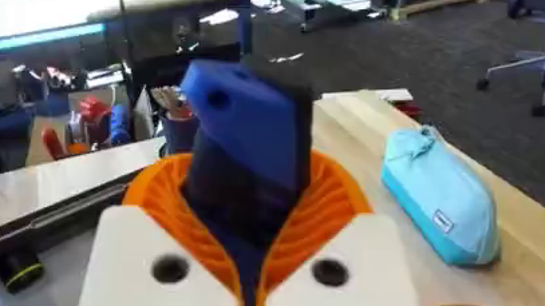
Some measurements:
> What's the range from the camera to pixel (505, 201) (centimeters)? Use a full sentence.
Seen from the camera, pixel (505, 201) lies at a depth of 76.0 cm.
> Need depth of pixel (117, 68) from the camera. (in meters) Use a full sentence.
Pixel (117, 68) is at a depth of 2.425 m.
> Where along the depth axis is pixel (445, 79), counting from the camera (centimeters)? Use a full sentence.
The estimated depth of pixel (445, 79) from the camera is 325.8 cm.
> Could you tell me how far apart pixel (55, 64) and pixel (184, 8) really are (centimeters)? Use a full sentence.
The 3D distance between pixel (55, 64) and pixel (184, 8) comes to 73.4 cm.
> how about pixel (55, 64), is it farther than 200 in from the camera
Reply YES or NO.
NO
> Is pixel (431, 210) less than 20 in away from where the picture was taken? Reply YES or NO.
NO
